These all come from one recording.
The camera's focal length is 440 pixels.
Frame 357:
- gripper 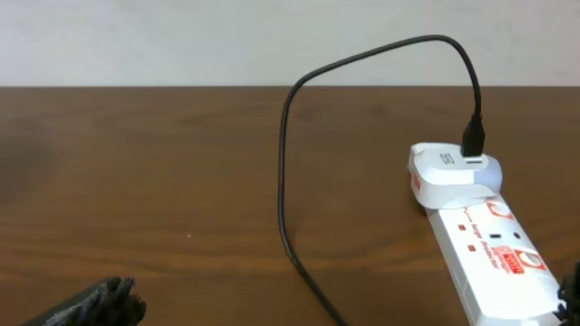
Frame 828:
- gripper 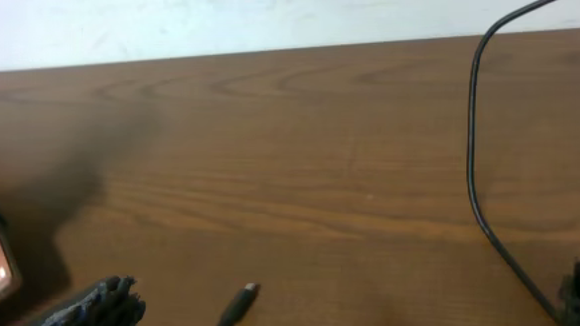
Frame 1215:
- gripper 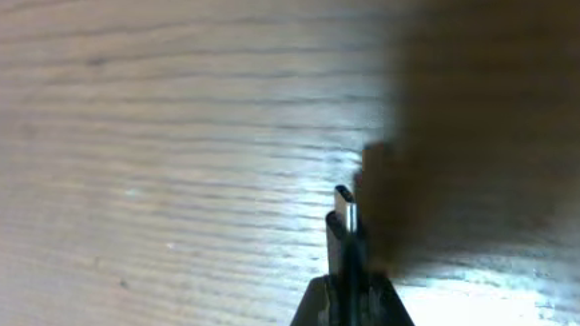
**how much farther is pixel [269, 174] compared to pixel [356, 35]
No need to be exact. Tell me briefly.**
It's 2 cm farther away.

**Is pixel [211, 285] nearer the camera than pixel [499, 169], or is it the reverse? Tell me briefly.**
Pixel [499, 169] is nearer.

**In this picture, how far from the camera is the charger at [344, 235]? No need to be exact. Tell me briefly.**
Roughly 9 cm.

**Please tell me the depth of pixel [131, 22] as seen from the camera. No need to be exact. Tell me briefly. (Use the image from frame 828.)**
The depth is 68 cm.

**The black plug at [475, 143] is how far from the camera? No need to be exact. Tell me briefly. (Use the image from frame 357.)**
Somewhere near 33 cm.

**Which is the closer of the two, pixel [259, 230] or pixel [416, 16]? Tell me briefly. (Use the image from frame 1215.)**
Pixel [416, 16], by the look of it.

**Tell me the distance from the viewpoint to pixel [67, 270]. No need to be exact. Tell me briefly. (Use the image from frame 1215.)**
It's roughly 15 cm from the lens.

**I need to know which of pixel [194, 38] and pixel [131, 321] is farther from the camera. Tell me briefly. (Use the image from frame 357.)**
It would be pixel [194, 38].

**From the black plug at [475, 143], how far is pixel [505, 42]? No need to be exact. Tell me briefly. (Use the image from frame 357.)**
I'd say 32 cm.

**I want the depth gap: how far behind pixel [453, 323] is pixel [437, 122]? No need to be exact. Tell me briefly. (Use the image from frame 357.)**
23 cm, approximately.

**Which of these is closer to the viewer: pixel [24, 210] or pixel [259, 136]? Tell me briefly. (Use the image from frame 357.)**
Going with pixel [24, 210].

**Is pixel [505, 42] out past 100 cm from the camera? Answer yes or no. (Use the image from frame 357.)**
no

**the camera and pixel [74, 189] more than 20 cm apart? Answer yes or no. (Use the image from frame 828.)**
yes

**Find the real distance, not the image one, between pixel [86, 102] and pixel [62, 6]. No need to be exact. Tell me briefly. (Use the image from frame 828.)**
About 19 cm, straight-line.

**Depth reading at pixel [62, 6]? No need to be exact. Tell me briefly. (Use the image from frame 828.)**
71 cm or so.

